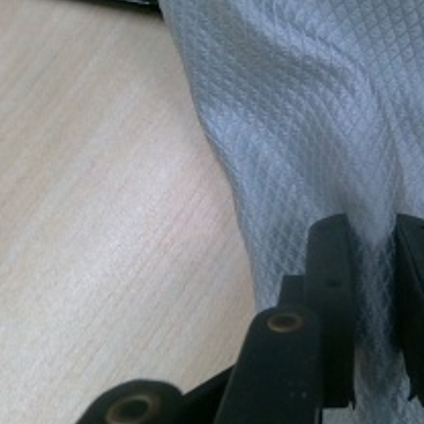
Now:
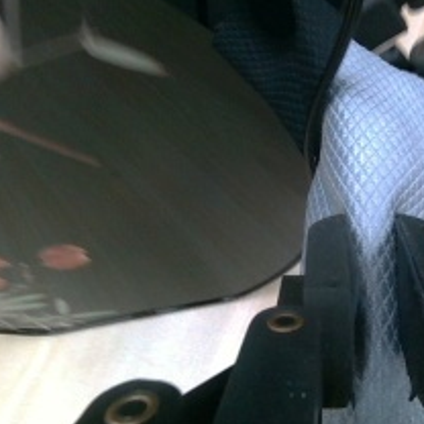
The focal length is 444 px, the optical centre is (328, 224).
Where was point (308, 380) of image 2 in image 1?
on the gripper
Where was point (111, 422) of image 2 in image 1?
on the gripper
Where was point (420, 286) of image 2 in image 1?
on the gripper
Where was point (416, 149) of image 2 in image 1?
moved
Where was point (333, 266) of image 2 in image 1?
on the gripper
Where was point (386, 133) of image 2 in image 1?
moved
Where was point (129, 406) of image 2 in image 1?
on the gripper
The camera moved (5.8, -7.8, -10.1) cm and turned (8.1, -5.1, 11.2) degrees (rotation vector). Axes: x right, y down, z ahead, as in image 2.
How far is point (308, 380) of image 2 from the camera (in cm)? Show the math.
Match in image 1: it moves with the camera, so can't triangulate
Estimated depth ≈ 5.5 cm
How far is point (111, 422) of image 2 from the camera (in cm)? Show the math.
Match in image 1: it moves with the camera, so can't triangulate
Estimated depth ≈ 5.3 cm
